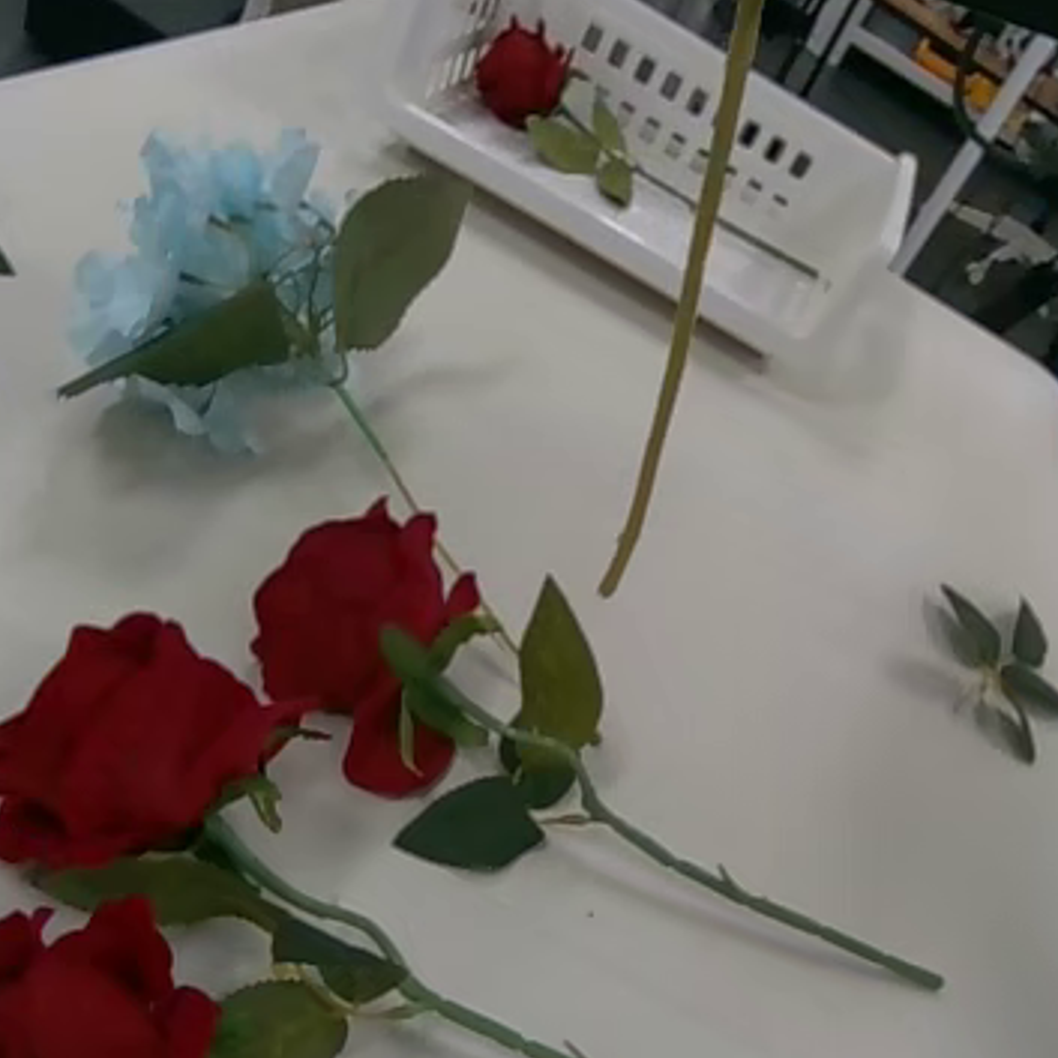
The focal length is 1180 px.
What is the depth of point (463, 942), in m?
0.40
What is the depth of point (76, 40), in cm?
215.8
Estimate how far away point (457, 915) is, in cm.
40.4
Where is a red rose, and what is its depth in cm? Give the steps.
Pixel: (526, 64)
Opposite edges: (487, 109), (552, 43)
Span in pixels = sqrt((552 - 487)^2 + (109 - 43)^2) = 93 px
Physical span: about 7.0 cm
Depth = focal length * physical span / span in pixels = 1180 * 7.0 / 93 = 88.8 cm
